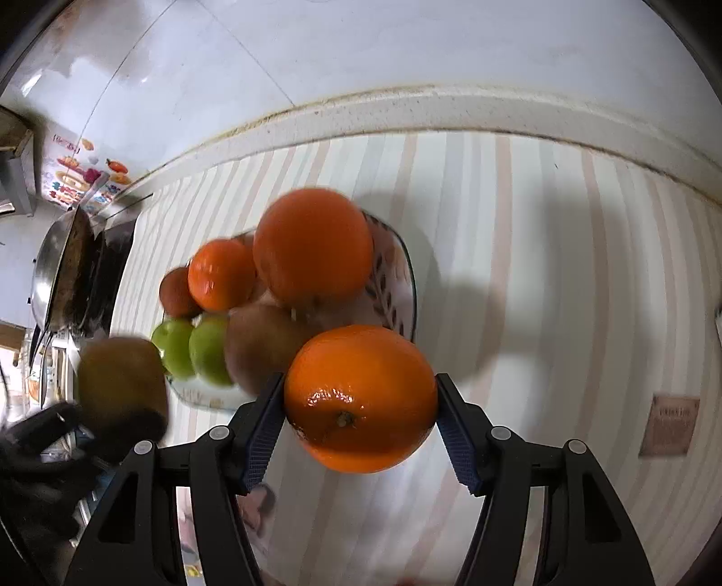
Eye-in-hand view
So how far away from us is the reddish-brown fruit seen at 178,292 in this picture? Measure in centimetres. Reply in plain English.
It's about 21.7 cm away.
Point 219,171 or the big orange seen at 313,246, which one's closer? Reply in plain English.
The big orange seen at 313,246 is in front.
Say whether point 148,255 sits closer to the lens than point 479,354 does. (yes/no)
no
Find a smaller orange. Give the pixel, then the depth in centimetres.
221,275, 19.8 cm
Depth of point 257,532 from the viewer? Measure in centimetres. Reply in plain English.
The camera is 19.1 cm from point 257,532.
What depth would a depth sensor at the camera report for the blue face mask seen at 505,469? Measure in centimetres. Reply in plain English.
There isn't a blue face mask in this view.
